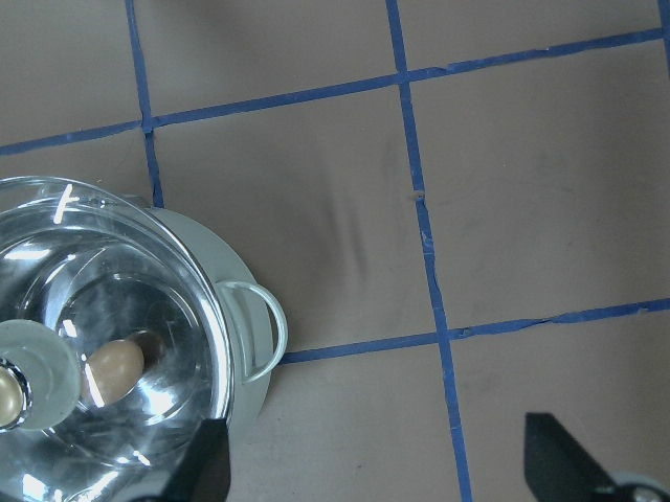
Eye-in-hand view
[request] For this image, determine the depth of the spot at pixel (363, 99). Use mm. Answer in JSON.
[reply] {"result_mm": 441}
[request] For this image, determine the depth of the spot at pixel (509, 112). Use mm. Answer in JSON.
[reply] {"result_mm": 432}
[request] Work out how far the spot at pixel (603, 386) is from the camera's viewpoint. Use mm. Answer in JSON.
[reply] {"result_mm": 429}
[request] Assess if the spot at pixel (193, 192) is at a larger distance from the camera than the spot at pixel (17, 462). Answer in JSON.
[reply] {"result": true}
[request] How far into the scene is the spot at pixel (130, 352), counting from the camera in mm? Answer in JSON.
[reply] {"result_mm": 391}
